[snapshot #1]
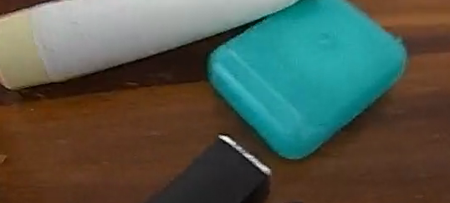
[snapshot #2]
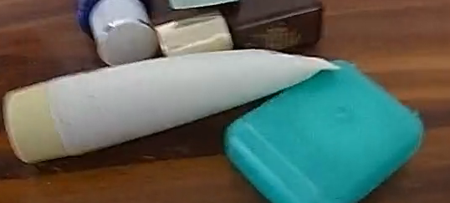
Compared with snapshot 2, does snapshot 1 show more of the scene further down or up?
down

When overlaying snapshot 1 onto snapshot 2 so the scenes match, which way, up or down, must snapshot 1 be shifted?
down

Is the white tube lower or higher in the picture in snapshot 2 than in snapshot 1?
lower

